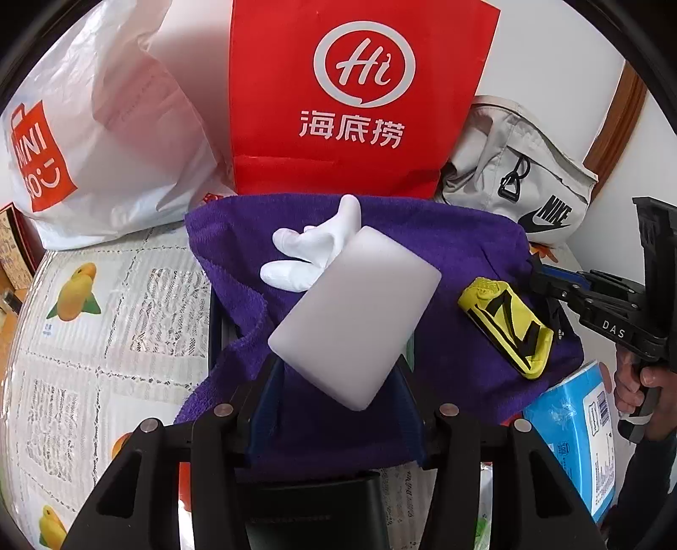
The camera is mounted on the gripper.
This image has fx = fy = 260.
What is the distance between the camera and the purple towel seen at (444, 246)?
Answer: 26.3 cm.
Give me the range from the camera to the red paper bag seen at (356, 97).
Answer: 17.7 cm.
camera-to-pouch seen at (508, 326) minus camera-to-white sponge block seen at (356, 313)?
Answer: 8.0 cm.
Can you estimate how far the point at (279, 347) is from the red paper bag seen at (356, 97)?
Answer: 20.9 cm.
What is the depth value of the white glove seen at (313, 250)?
Answer: 16.3 cm.
